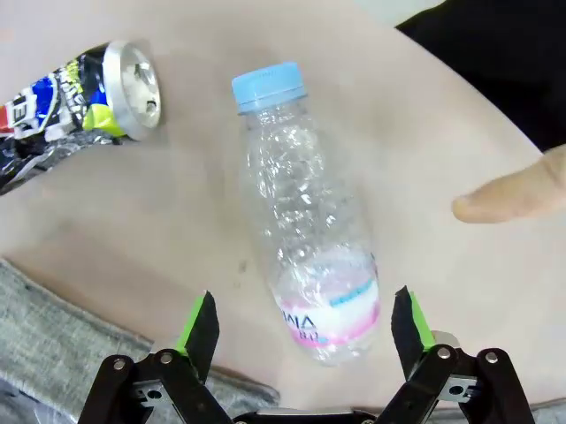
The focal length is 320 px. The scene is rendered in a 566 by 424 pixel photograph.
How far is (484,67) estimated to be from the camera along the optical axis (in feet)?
0.564

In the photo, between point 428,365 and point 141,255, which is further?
point 141,255

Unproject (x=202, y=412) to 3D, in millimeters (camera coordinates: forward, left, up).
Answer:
(71, 22, -51)

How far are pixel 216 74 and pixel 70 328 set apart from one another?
19.4cm

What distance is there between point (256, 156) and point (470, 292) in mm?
209

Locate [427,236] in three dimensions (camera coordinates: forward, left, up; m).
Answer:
(0.205, -0.095, -0.013)

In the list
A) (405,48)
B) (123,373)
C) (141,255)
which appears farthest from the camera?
(141,255)

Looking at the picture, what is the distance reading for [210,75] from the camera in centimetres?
15.5

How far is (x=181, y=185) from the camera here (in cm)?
17.6

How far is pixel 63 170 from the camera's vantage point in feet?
0.535

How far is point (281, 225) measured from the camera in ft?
0.487

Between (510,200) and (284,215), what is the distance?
99 millimetres

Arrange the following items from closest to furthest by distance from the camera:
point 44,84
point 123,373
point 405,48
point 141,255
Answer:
point 123,373, point 44,84, point 405,48, point 141,255

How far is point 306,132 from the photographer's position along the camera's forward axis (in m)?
0.135

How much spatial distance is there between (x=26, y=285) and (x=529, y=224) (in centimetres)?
40.2

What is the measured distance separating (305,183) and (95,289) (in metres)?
0.169

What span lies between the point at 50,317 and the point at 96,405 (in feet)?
0.521

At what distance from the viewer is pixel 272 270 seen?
16.1 cm

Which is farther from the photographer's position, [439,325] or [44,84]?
[439,325]

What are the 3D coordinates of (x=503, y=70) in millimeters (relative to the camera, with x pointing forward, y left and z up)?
(173, -153, 104)

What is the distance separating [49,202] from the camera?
169mm

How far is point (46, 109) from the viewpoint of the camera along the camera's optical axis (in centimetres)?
11.1

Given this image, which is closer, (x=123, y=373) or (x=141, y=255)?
(x=123, y=373)
